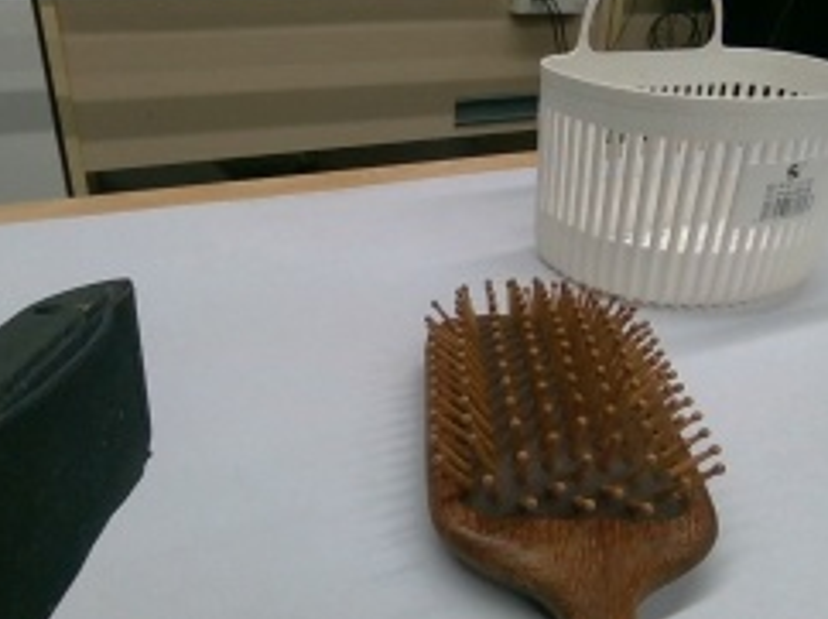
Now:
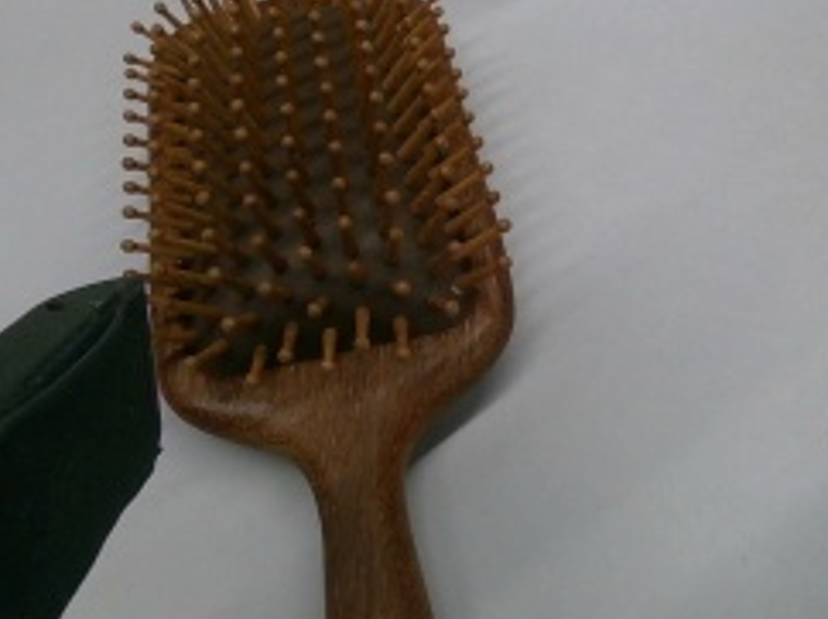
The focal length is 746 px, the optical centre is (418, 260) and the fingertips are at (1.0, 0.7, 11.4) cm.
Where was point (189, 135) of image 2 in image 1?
[460, 379]
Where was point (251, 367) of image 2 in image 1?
[511, 513]
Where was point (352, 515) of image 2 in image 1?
out of view
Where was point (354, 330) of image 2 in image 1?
[595, 501]
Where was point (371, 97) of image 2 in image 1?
[597, 369]
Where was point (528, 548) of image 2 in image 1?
out of view
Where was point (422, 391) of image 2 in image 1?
[651, 556]
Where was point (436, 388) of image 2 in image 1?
[661, 557]
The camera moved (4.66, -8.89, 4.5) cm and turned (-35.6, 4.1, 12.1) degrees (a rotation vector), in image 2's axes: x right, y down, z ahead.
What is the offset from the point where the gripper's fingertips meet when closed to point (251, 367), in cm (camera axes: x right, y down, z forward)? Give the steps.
Match in image 1: (511, 513)
Lens distortion: small
Without the rotation = (511, 513) rotated by (35.6, -4.1, -12.1) degrees = (456, 18)
Disparity in y = 18 - 367 = -349 px
Pixels from centre = 18 - 260 = -242 px
Depth = (focal length * move down - pixels from centre * move ahead) / disparity = (746 * (-8.89) - (-242) * 4.5) / (-349) = (-6631.94 - (-1089)) / (-349) = -5542.94 / (-349) = 15.9 cm
Right of the camera = (x - centre x) * depth / focal length = (251 - 418) * 15.9 / 746 = -3.6 cm
Down from the camera = (y - centre y) * depth / focal length = (367 - 260) * 15.9 / 746 = 2.3 cm
From the fingertips = (right, down, depth) - fingertips = (-3.6, 2.3, 15.9) - (1.0, 0.7, 11.4) = (-4.6, 1.6, 4.5) cm
Between the fingers? no
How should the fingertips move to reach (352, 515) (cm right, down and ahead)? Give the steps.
Match in image 1: out of view, so can't triangulate
Depth ~ 14.3 cm
Right of the camera = (x - centre x) * depth / focal length = (352 - 418) * 14.3 / 746 = -1.3 cm
Down from the camera = (y - centre y) * depth / focal length = (515 - 260) * 14.3 / 746 = 4.9 cm
From the fingertips = (right, down, depth) - fingertips = (-1.3, 4.9, 14.3) - (1.0, 0.7, 11.4) = (-2.3, 4.2, 2.9) cm
Between the fingers? no
